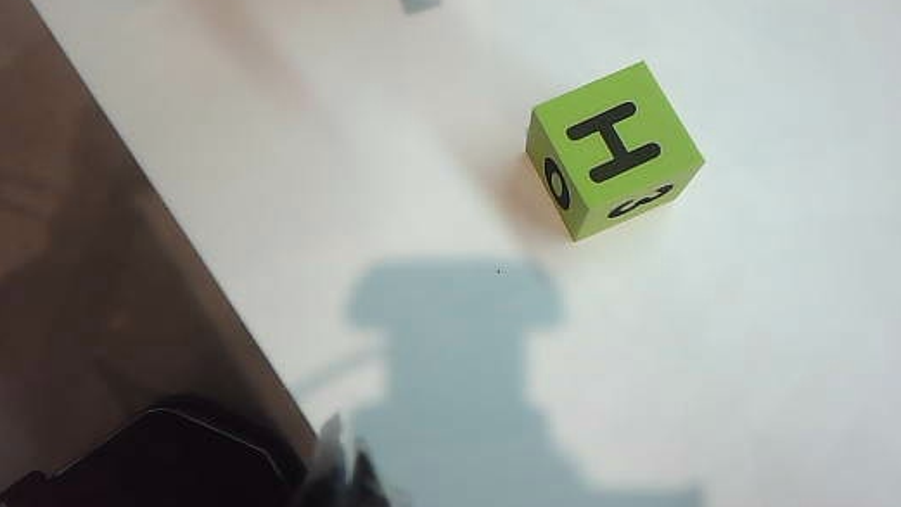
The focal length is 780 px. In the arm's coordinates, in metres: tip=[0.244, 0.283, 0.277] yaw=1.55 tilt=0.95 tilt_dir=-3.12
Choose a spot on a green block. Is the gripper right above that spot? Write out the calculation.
Green block: at (613, 153)
Where the gripper would land: (438, 487)
Error right in the picture ≈ 0.071 m
Error up in the picture ≈ 0.125 m
Picture right, in the arm's axes = (cos(yaw), sin(yaw)) = (cos(1.55), sin(1.55)) = (0.021, 1.000)
Picture up, in the arm's axes = (-sin(yaw), cos(yaw)) = (-1.000, 0.021)
Move = error right × picture right + error up × picture up = 0.071 × (0.021, 1.000) + 0.125 × (-1.000, 0.021) = (-0.124, 0.074) m
Goal = tip + move = (0.244, 0.283) + (-0.124, 0.074) = (0.120, 0.357) m
Distance to move = √((-0.124)² + 0.074²) = 0.144 m
Lined up (within 0.02 m)? 0.144 ≥ 0.02, so no
